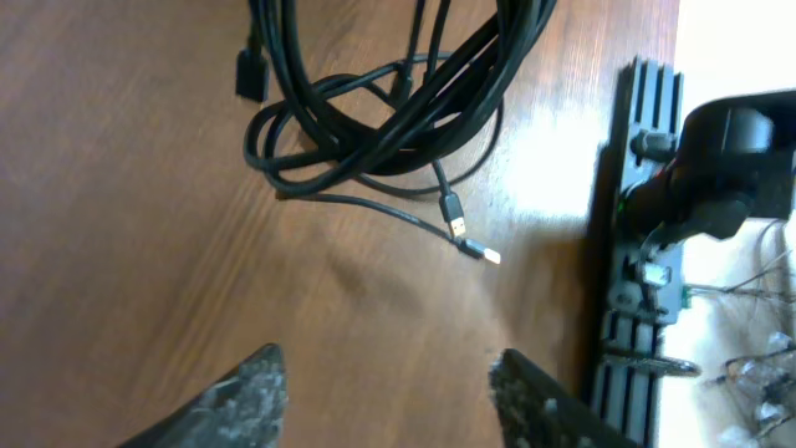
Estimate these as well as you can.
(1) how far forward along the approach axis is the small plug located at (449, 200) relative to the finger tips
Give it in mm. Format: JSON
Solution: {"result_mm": 301}
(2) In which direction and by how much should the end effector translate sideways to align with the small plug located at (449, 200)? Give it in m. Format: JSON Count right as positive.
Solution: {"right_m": 0.051}
